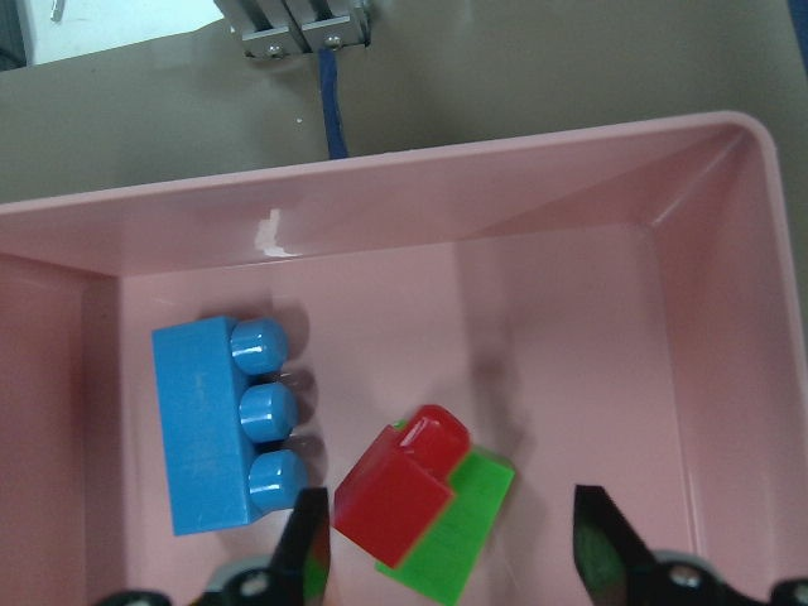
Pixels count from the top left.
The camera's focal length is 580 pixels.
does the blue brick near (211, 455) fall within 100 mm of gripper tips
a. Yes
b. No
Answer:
b.
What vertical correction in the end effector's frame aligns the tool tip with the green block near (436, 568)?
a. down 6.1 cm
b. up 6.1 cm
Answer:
a.
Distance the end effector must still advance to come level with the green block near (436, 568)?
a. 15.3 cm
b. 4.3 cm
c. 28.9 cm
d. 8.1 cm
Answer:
d.
